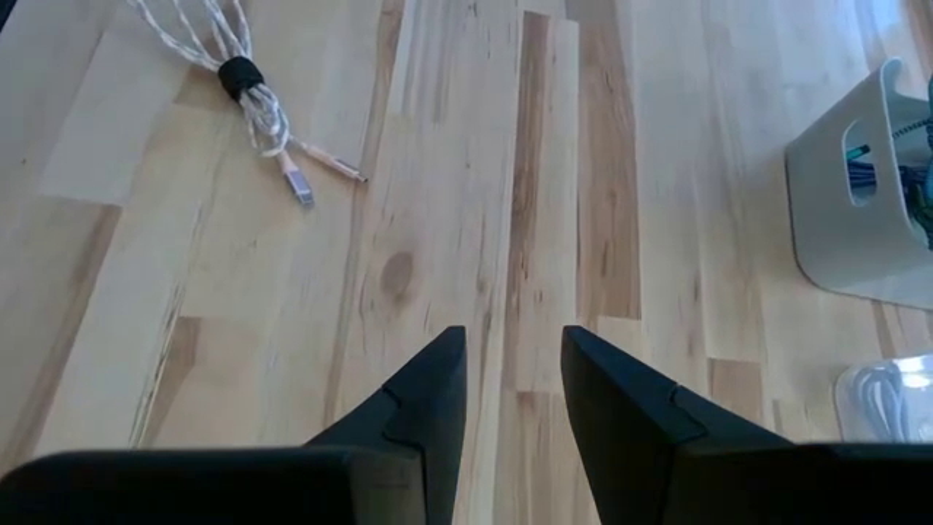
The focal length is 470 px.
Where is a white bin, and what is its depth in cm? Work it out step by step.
Pixel: (863, 254)
Edges: (856, 87), (861, 295)
Size in pixels = sqrt((861 - 856)**2 + (295 - 87)**2) = 208 px
True size ~ 13.8 cm
Depth = focal length * true size / size in pixels = 470 * 13.8 / 208 = 31.2 cm
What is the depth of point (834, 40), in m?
0.413
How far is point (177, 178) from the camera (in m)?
0.270
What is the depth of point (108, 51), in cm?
28.6
